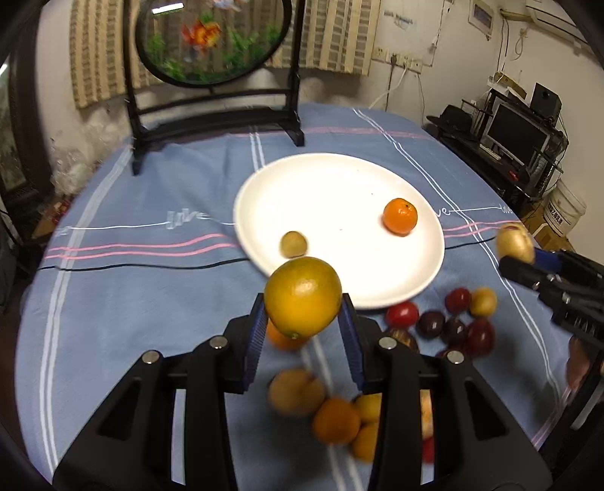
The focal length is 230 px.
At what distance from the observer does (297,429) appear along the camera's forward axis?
13.6 centimetres

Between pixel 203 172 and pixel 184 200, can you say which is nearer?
pixel 184 200

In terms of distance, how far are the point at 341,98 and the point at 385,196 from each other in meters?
0.962

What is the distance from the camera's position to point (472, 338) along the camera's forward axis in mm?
167

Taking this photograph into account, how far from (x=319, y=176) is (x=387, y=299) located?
216 millimetres

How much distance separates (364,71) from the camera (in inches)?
32.23

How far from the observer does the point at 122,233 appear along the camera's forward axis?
0.792 feet

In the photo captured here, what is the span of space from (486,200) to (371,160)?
0.867ft

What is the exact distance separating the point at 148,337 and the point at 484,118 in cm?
185.6

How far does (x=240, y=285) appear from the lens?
0.715 ft

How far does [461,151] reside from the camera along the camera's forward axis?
3.206 ft

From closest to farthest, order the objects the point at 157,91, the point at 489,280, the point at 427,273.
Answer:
the point at 427,273 < the point at 489,280 < the point at 157,91

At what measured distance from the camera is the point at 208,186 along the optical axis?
1.042 ft

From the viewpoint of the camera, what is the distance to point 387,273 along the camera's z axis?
0.241m

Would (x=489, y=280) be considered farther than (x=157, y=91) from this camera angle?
No

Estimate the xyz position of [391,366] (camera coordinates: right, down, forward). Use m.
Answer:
(0.029, 0.040, 0.062)

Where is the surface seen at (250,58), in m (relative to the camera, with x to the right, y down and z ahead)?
(-0.098, -0.349, 0.339)
